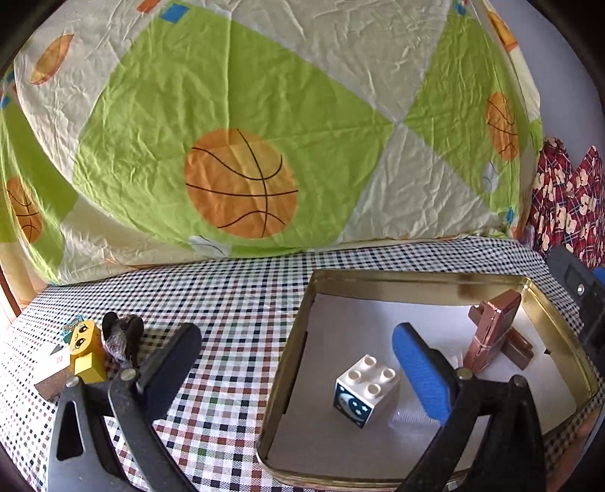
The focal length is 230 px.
Which is more close to camera, the spot at (394,118) or the spot at (307,421)? -> The spot at (307,421).
What distance separates the spot at (181,232) from the camera in millimetres? -> Approximately 322 mm.
does the camera sit more than 400 mm from the spot at (293,160) -> Nope.
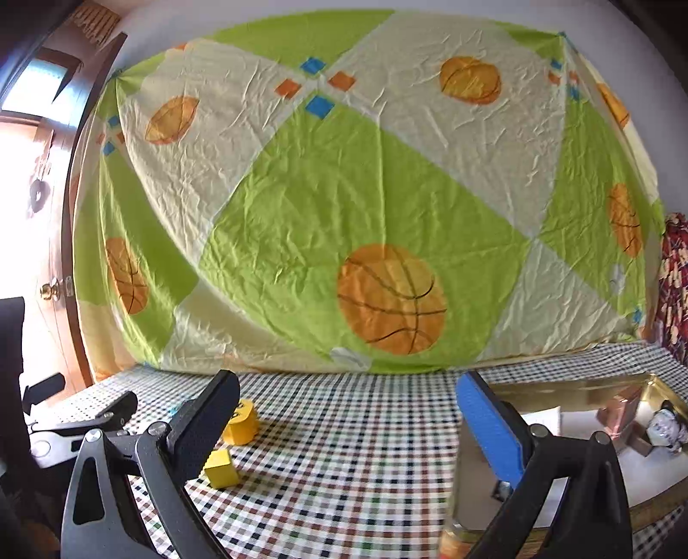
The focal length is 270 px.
What distance separates the spot at (157,216) from the camera in millimetres? -> Approximately 399 mm.
does the camera sit more than 200 mm from the spot at (253,265) -> Yep.
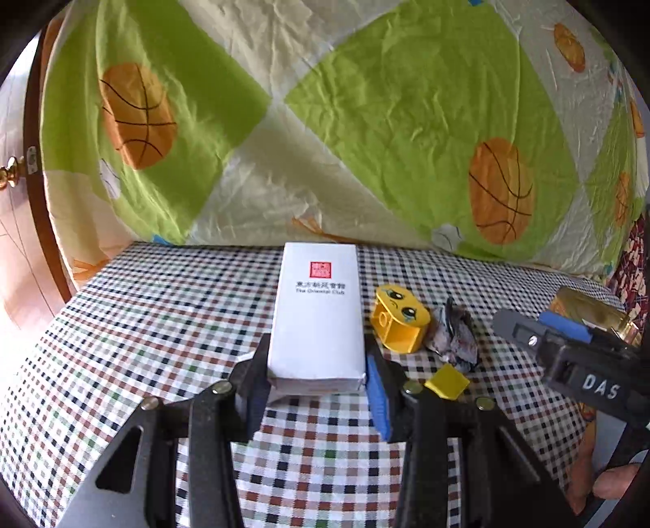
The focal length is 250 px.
What distance separates the spot at (238,139) from the camera in millimetres? -> Approximately 254 mm.
does the camera sit more than 100 mm from the spot at (199,194) -> Yep.
